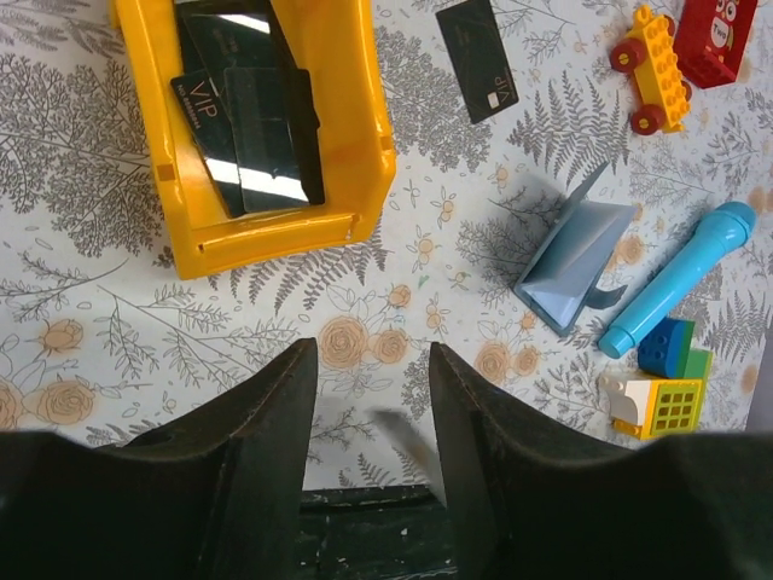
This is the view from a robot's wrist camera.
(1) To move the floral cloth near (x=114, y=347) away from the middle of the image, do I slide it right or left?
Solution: Left
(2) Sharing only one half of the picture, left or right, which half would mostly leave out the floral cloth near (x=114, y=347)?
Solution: Right
